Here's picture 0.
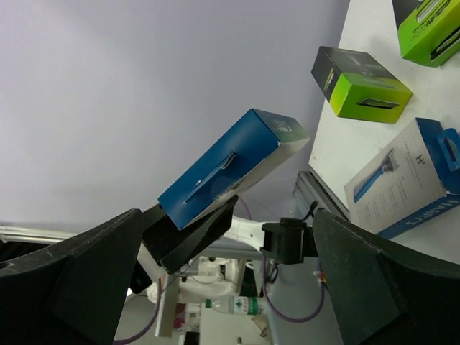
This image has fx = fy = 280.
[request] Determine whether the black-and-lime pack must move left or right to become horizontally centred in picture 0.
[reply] Left.
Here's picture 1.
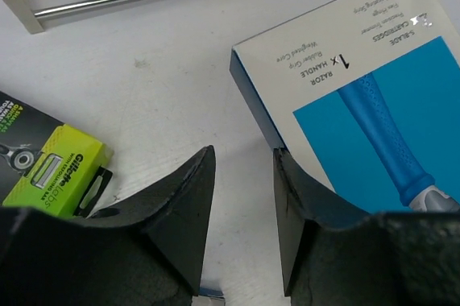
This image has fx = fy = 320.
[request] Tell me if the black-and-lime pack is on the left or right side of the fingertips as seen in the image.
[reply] Left.
